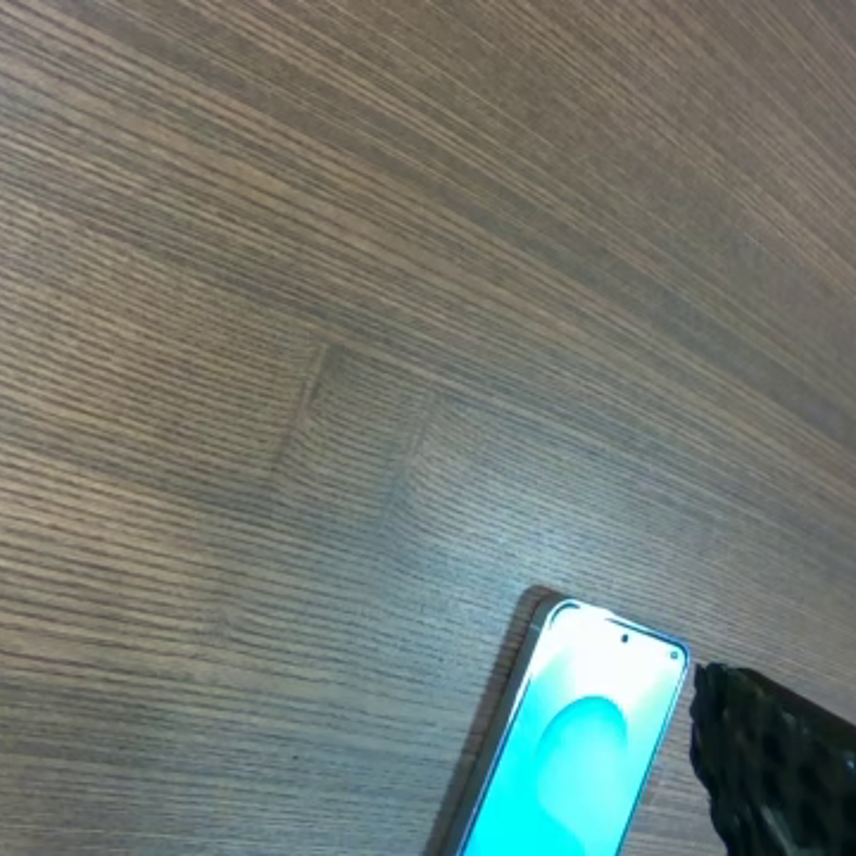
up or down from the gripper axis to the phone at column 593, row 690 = down
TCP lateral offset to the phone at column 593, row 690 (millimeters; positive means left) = -80
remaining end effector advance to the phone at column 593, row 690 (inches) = 5
